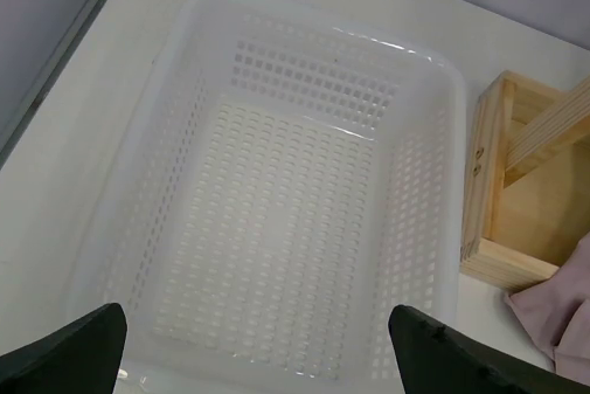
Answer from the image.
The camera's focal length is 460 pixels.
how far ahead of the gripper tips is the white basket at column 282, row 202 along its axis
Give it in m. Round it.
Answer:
0.25 meters
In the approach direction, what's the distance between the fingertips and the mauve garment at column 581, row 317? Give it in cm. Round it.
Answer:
14 centimeters
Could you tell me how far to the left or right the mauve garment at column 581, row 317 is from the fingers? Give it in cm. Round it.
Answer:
28 centimeters right
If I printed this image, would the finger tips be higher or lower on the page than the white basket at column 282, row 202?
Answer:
Lower
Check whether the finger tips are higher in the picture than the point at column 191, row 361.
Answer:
Yes
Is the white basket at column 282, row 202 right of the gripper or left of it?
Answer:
Right
